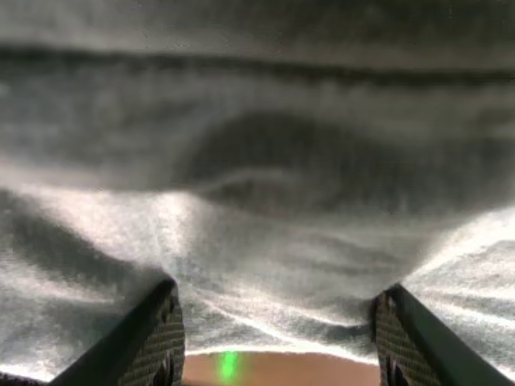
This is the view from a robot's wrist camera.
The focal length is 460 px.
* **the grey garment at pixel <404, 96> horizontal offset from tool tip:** right by 1.8 centimetres
